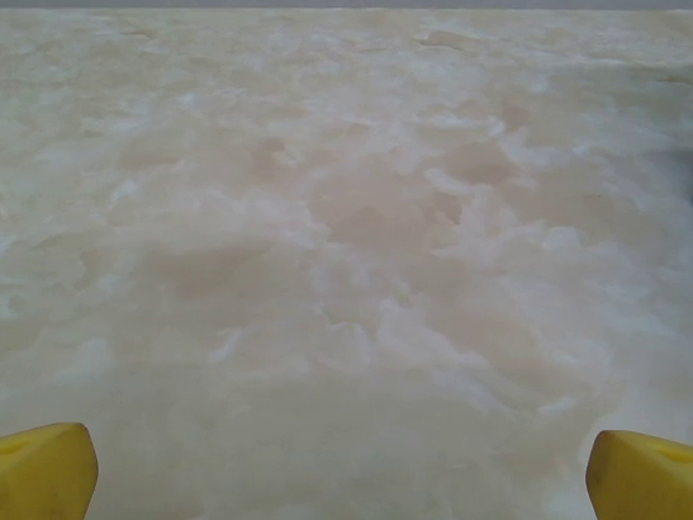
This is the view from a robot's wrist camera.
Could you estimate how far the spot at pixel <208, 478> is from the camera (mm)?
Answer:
151
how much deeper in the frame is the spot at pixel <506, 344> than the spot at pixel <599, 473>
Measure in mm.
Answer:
97
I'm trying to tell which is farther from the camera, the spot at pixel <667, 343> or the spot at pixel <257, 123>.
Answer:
spot at pixel <257, 123>
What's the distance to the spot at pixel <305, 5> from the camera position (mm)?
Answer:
409
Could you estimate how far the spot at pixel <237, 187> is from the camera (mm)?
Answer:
244
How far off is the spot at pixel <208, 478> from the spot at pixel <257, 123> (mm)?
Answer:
196
